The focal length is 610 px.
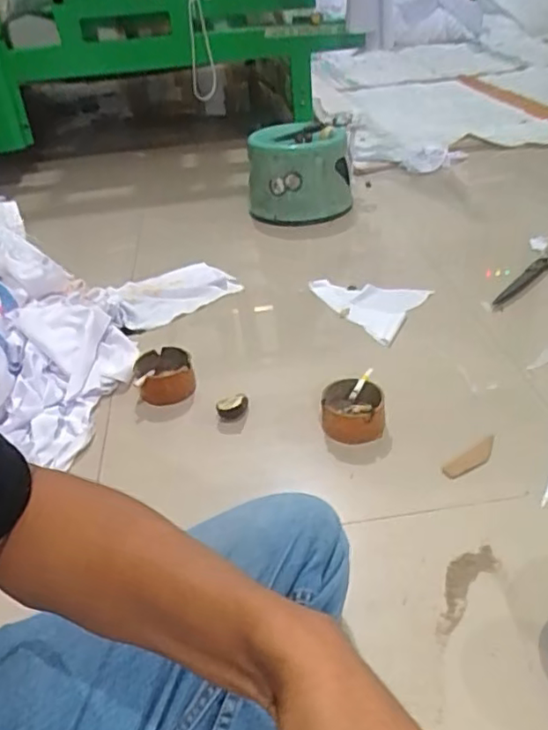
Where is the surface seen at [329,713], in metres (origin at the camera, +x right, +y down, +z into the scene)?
(0.021, 0.132, 0.229)

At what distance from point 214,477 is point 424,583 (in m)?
0.306

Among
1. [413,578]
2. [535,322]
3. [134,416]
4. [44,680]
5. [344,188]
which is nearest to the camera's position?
[44,680]

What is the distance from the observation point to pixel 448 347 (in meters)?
0.951

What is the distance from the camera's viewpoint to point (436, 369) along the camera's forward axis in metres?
0.891

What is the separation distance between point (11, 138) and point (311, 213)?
106.3 cm

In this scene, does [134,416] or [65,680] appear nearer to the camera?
[65,680]

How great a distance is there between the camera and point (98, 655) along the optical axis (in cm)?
42.7

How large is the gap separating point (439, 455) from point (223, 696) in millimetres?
422

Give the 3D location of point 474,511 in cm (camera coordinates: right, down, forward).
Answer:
(22.7, 16.5, 68.4)

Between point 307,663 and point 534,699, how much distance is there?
1.222 ft

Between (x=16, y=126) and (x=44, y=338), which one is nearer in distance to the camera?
(x=44, y=338)

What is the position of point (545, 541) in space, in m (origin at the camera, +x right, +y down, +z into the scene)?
(0.289, 0.187, 0.641)

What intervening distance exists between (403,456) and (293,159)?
86.6 centimetres

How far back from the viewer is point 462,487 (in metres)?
0.714

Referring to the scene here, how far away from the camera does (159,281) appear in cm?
124.4

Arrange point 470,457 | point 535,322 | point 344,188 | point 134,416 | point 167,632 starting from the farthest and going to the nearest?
point 344,188 → point 535,322 → point 134,416 → point 470,457 → point 167,632

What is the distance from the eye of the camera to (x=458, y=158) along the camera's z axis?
5.835ft

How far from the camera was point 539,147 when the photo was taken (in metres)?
2.042

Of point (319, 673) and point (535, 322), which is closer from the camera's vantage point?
point (319, 673)

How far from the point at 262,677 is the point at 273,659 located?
20 millimetres

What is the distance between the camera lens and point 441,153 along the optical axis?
1.753 meters

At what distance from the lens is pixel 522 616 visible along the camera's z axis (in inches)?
22.25
